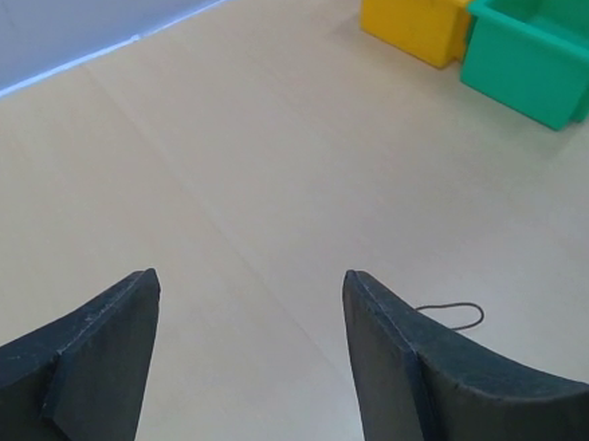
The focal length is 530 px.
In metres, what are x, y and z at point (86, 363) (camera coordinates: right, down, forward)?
(-0.037, 0.025, 0.090)

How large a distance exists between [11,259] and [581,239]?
42.2 cm

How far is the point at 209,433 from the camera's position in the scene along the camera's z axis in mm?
309

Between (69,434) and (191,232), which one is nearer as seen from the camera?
(69,434)

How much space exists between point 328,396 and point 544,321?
0.155 meters

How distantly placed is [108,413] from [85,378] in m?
0.016

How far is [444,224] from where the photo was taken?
40.2cm

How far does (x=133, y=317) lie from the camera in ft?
0.392

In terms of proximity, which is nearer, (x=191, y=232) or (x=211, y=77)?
(x=191, y=232)

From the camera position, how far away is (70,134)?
1.481 feet

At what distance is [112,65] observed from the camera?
0.507m

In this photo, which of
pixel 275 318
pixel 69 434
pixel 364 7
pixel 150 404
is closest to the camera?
pixel 69 434

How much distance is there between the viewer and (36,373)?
0.247 feet

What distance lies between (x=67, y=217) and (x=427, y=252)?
274 millimetres

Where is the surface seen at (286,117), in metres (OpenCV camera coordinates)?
(-0.008, -0.091, 0.466)

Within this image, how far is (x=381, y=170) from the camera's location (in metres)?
0.432

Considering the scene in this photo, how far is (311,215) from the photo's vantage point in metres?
0.405

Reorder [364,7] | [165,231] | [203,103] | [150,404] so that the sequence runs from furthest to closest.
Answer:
1. [364,7]
2. [203,103]
3. [165,231]
4. [150,404]

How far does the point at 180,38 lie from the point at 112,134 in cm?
14.4

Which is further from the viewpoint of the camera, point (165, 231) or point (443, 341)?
point (165, 231)

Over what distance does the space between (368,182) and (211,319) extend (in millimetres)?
167

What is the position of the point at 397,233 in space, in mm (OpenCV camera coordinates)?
(77, 10, 396)

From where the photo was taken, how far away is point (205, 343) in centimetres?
34.2
